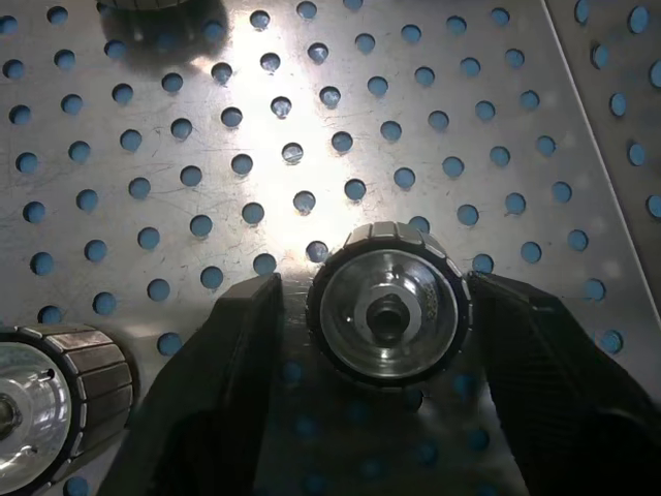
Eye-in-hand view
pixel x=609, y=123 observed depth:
12.0 cm
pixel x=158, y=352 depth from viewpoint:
10.8 cm
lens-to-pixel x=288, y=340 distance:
10.8 cm
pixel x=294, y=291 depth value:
11.0 cm
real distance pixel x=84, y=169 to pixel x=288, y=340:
7.6 cm
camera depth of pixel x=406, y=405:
10.6 cm
